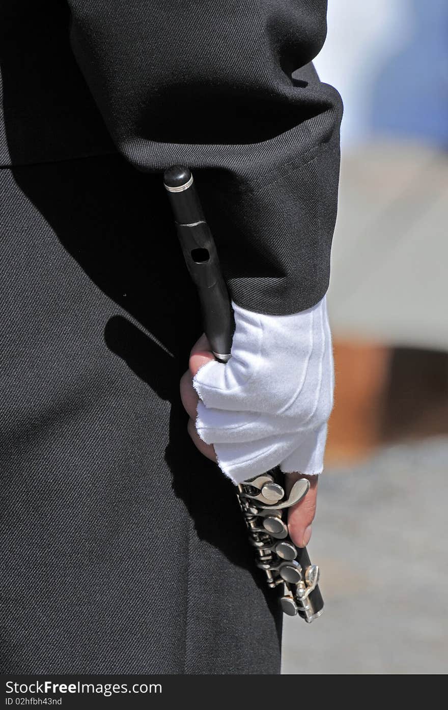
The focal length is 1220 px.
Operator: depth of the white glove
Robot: 79.6cm
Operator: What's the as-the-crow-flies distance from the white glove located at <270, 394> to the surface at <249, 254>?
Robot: 9.2cm
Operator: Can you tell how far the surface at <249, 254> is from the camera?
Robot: 78.7cm
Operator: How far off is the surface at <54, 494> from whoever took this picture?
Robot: 80.2cm
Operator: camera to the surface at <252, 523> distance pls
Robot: 89.4cm
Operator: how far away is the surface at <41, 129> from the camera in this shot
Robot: 79.2cm
